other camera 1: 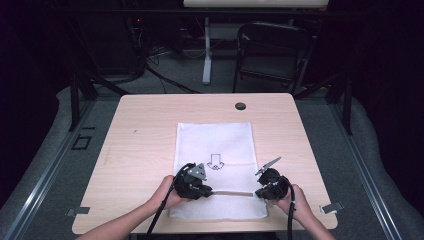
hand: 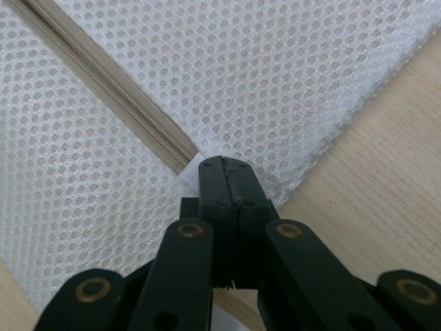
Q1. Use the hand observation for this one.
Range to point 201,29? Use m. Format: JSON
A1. {"value_m": 0.114}

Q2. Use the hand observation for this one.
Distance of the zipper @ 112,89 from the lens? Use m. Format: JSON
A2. {"value_m": 0.115}

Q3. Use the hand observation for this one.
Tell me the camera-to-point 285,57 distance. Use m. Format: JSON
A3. {"value_m": 0.111}

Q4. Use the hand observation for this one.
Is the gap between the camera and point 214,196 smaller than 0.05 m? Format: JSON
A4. {"value": false}

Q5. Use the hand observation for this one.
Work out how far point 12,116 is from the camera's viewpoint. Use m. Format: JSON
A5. {"value_m": 0.117}

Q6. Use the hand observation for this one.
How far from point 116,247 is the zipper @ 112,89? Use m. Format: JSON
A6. {"value_m": 0.062}

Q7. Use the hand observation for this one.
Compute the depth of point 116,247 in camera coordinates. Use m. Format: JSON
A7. {"value_m": 0.112}

